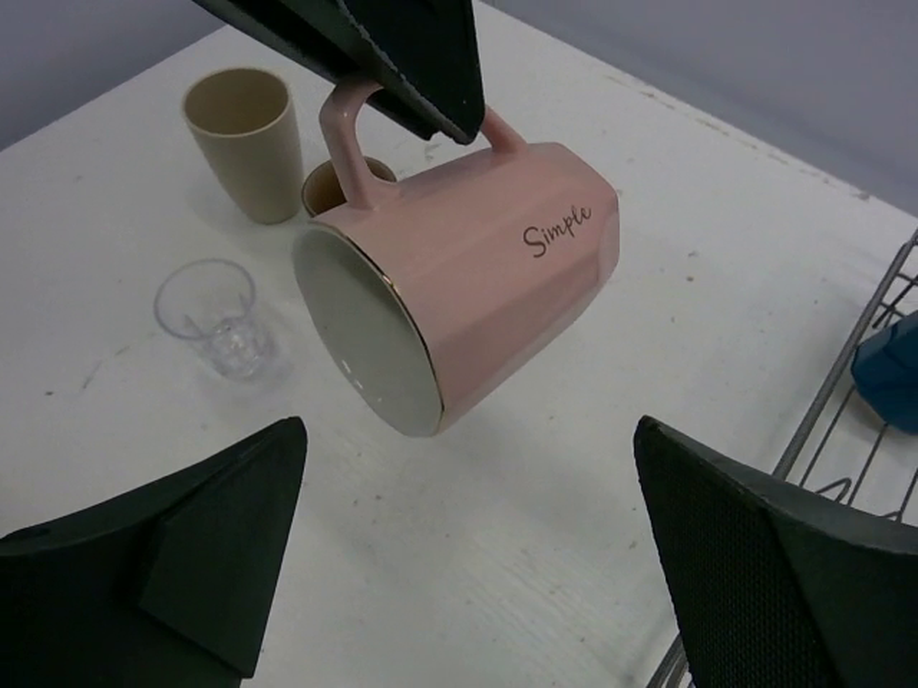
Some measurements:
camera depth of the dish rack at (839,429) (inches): 16
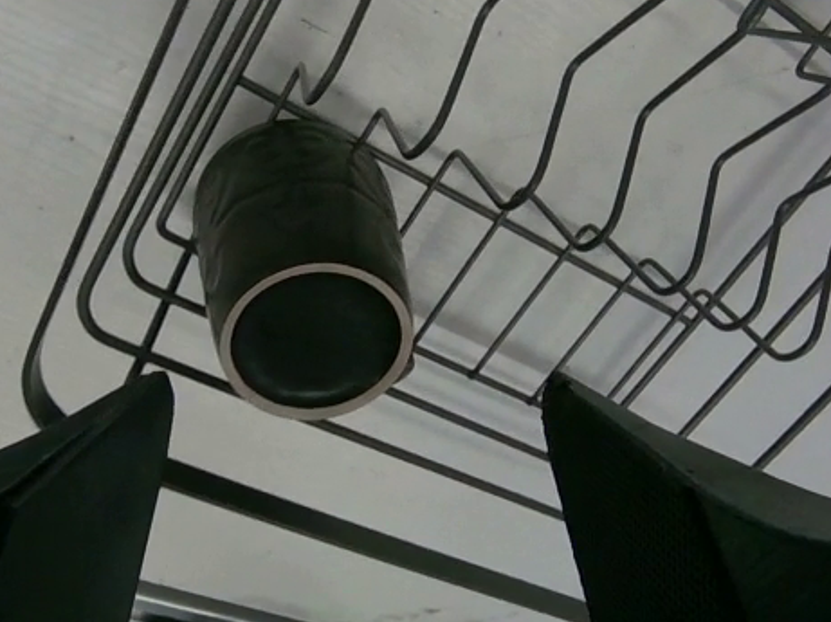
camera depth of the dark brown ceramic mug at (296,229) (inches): 7
